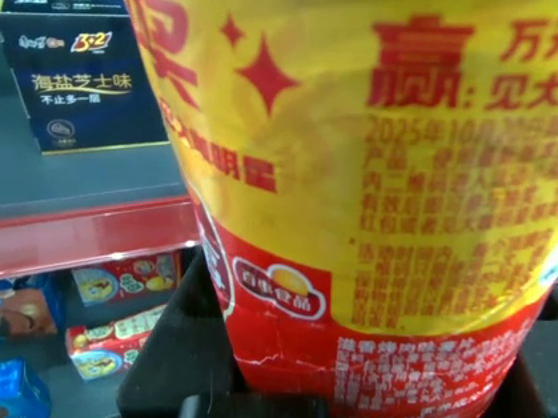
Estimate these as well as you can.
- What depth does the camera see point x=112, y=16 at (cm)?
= 27.6
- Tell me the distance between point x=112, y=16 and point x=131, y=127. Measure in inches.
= 3.2
